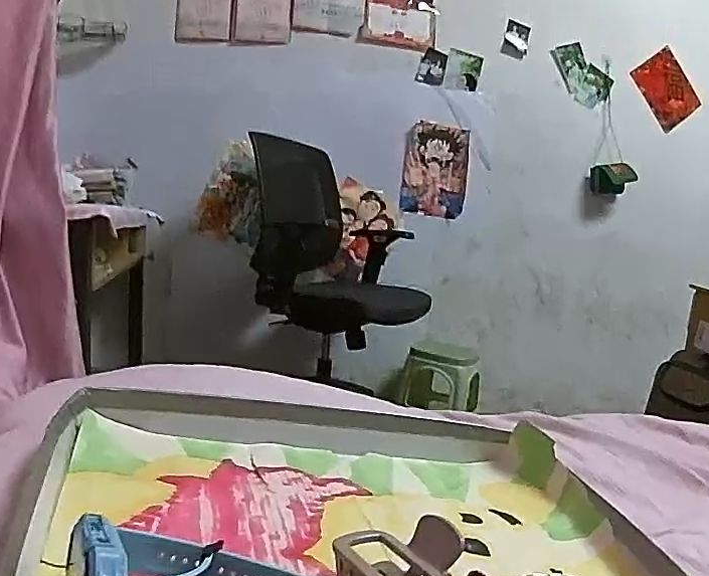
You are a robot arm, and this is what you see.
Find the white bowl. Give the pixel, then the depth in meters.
not found

the depth at the spot at column 618, row 192? Measure in meters.
2.50

Looking at this photo, what's the depth of the green stool? Measure in meters.
2.17

